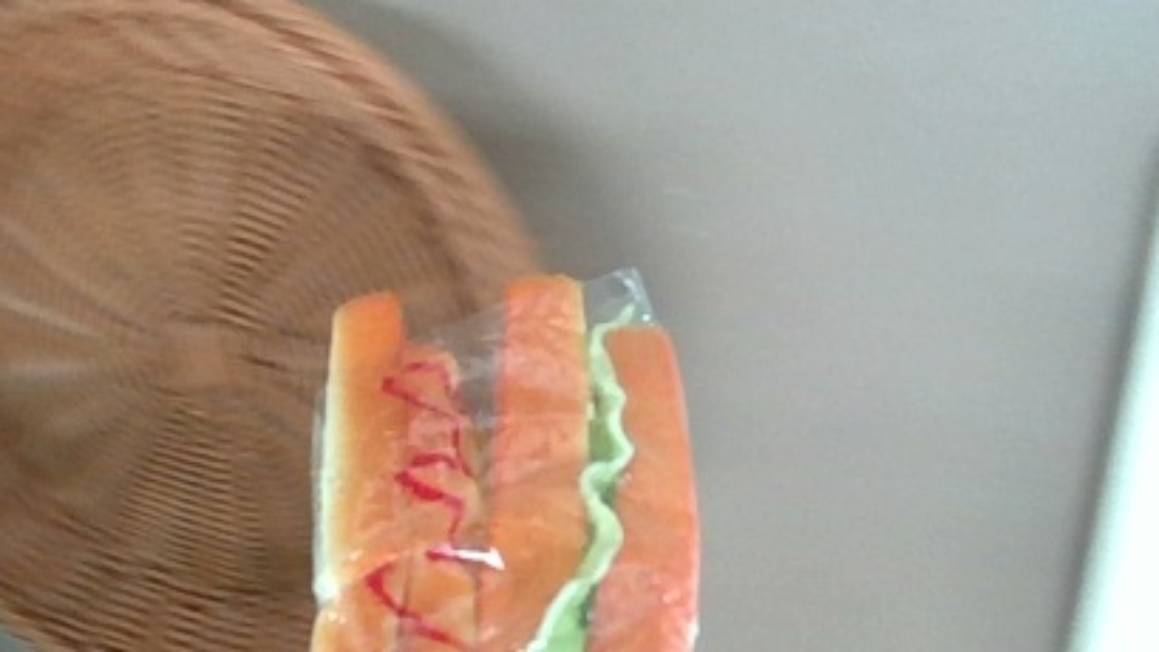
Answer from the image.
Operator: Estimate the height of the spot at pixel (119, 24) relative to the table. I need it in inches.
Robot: It's 1.5 inches up.
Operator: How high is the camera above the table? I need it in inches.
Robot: It's 16.5 inches up.
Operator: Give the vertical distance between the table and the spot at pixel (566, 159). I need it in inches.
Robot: Its height is 0.0 inches.
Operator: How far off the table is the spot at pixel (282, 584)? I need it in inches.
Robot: Its height is 0.8 inches.
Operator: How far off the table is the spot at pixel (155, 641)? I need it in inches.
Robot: Its height is 1.6 inches.
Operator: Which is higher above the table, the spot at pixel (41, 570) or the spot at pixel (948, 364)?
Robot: The spot at pixel (41, 570) is higher.
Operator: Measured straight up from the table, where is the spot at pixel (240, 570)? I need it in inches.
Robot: Its height is 0.7 inches.
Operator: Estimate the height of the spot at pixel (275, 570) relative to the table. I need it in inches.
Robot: Its height is 0.7 inches.
